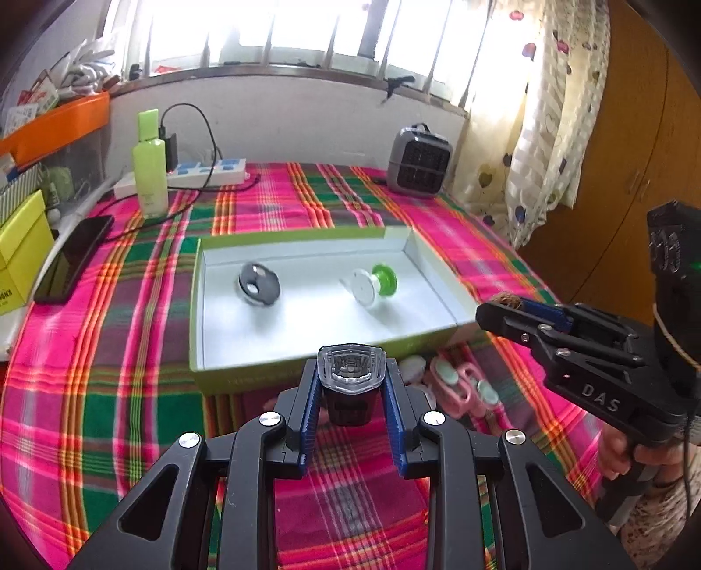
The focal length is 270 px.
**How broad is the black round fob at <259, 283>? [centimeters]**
4.0 centimeters wide.

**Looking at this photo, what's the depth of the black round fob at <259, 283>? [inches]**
About 8.7 inches.

